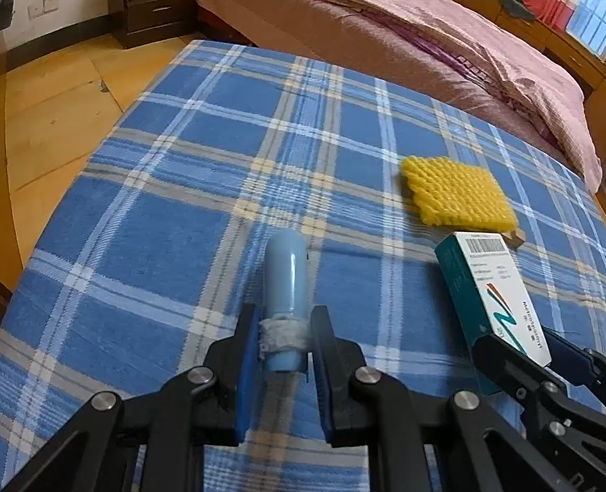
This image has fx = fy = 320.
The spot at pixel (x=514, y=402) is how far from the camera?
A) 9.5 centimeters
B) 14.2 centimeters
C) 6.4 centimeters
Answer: B
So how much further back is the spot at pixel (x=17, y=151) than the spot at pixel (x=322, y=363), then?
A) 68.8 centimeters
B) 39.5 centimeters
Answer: A
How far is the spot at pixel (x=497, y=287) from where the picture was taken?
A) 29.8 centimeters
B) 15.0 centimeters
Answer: B
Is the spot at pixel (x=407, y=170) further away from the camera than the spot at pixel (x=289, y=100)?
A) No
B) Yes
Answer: A
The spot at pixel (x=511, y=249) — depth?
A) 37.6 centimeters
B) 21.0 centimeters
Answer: B
